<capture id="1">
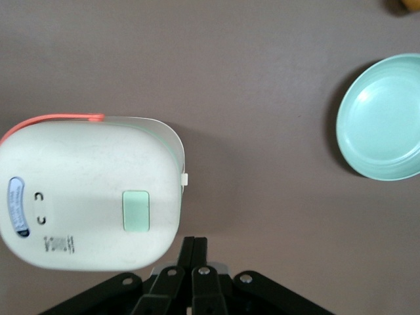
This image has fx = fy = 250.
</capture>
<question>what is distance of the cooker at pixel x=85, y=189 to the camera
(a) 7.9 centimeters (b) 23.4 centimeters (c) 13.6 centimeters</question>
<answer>(b) 23.4 centimeters</answer>
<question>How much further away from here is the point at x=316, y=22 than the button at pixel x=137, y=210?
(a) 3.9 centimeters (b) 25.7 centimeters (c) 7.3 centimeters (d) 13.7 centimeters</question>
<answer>(d) 13.7 centimeters</answer>
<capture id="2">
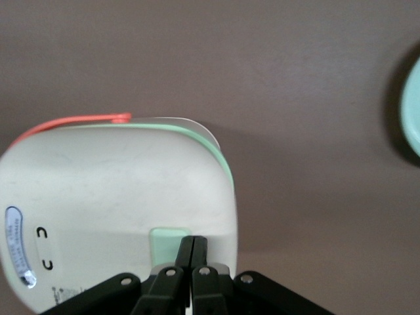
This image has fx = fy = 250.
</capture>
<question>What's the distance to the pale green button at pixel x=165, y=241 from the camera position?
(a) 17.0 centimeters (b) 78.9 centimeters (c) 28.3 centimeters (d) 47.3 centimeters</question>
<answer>(a) 17.0 centimeters</answer>
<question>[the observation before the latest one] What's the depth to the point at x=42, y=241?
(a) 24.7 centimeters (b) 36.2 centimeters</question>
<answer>(a) 24.7 centimeters</answer>
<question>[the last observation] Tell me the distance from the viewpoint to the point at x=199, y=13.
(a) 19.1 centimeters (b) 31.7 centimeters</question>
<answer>(b) 31.7 centimeters</answer>
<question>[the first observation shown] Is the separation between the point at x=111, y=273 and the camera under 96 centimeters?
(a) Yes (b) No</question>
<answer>(a) Yes</answer>
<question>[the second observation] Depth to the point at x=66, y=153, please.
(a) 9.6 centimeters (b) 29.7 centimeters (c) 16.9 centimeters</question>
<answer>(c) 16.9 centimeters</answer>
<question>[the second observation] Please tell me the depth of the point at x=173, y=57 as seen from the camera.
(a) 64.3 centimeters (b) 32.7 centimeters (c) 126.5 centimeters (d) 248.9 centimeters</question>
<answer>(b) 32.7 centimeters</answer>
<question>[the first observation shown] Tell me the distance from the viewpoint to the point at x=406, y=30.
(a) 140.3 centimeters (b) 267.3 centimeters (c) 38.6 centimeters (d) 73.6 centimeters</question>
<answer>(c) 38.6 centimeters</answer>
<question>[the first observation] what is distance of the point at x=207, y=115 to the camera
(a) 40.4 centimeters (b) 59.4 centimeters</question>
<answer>(a) 40.4 centimeters</answer>
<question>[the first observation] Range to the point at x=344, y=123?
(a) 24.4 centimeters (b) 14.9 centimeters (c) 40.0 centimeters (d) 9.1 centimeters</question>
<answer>(c) 40.0 centimeters</answer>
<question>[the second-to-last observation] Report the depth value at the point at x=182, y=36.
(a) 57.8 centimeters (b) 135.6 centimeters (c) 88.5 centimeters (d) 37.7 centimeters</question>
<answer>(d) 37.7 centimeters</answer>
